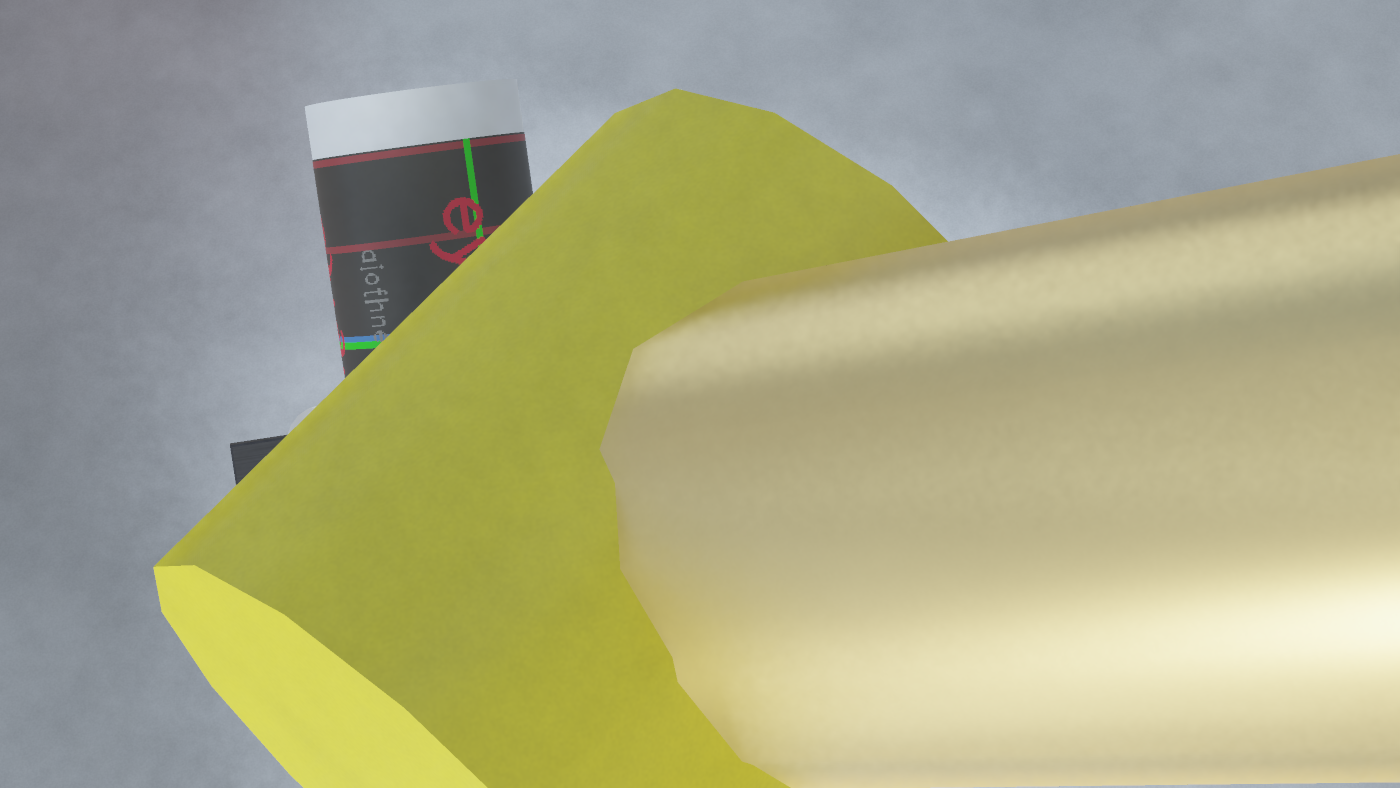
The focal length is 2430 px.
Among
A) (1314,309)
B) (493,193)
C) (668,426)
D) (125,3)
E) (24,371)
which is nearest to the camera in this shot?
(1314,309)

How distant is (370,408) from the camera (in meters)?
0.372

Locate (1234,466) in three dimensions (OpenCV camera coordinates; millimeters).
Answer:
(63, 9, 286)

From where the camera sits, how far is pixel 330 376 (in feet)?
3.154

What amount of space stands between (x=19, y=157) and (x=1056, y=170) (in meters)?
0.434

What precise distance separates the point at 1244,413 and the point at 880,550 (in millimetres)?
56

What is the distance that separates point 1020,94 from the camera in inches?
40.22

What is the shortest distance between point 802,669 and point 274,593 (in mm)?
77

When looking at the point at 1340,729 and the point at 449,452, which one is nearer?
the point at 1340,729

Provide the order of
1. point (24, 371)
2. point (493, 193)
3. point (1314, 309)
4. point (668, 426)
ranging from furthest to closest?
point (24, 371)
point (493, 193)
point (668, 426)
point (1314, 309)

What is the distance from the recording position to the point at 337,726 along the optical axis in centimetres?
37.5

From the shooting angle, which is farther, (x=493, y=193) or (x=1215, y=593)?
(x=493, y=193)

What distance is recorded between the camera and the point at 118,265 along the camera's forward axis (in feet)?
3.258

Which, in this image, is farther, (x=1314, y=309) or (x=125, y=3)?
(x=125, y=3)

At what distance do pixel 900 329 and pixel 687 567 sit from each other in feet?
0.151

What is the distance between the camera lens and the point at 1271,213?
0.302 metres

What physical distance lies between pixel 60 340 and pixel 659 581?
67.8 centimetres

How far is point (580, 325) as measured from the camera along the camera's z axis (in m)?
0.368

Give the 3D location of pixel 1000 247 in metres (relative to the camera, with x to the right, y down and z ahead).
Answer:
(0.041, -0.020, 0.334)

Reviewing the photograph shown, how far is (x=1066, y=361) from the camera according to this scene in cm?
30.6

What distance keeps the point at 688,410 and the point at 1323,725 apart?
0.333 ft

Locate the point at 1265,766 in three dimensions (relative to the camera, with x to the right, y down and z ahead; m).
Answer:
(0.072, 0.048, 0.312)

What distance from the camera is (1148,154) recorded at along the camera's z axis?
1003 mm
